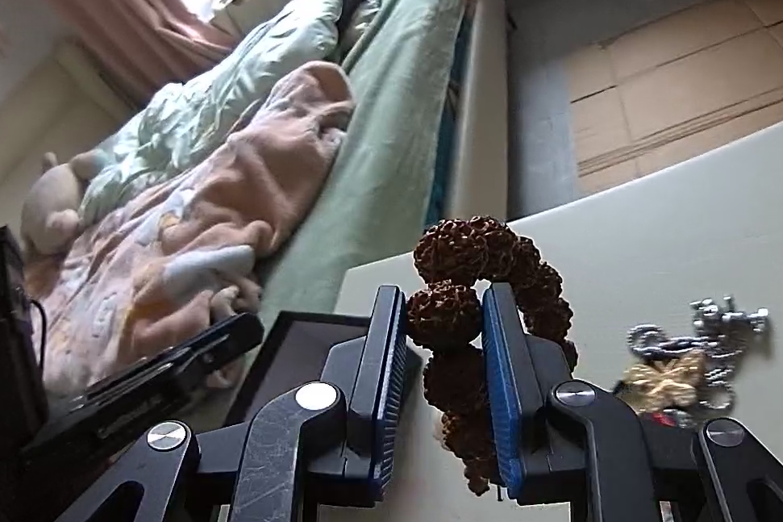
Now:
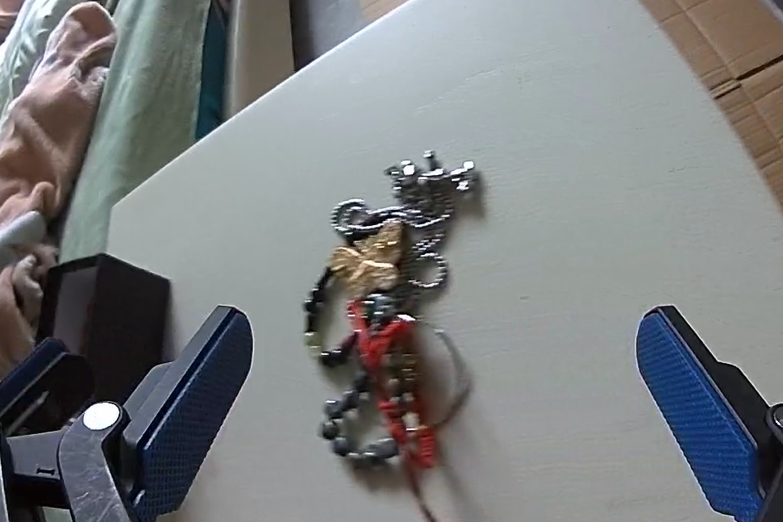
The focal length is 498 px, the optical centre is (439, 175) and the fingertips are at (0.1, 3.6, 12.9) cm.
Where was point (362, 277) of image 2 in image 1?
[660, 394]
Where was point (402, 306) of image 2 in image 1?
[691, 422]
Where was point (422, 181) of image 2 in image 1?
[725, 319]
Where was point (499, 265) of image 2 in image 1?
[779, 400]
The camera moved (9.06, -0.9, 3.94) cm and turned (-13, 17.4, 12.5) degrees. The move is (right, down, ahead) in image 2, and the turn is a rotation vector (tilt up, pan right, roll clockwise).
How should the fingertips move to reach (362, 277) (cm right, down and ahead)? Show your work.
In image 1: (660, 394)
Lens distortion: too large to triangulate
Depth by eye ≈ 22.1 cm
Right of the camera ≈ -3.5 cm
Down from the camera ≈ 4.7 cm
Offset = (right, down, depth) − fingertips = (-3.5, 4.7, 22.1) − (0.1, 3.6, 12.9) = (-3.6, 1.1, 9.2) cm
Between the fingers? no
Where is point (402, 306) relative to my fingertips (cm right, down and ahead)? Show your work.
In image 1: (691, 422)
Lens distortion: too large to triangulate
Depth by eye ≈ 21.3 cm
Right of the camera = (x − centre x) × depth ÷ focal length = (402 − 439) × 21.3 ÷ 498 = -1.6 cm
Down from the camera = (y − centre y) × depth ÷ focal length = (306 − 175) × 21.3 ÷ 498 = 5.6 cm
Offset = (right, down, depth) − fingertips = (-1.6, 5.6, 21.3) − (0.1, 3.6, 12.9) = (-1.7, 2.0, 8.4) cm
Between the fingers? no
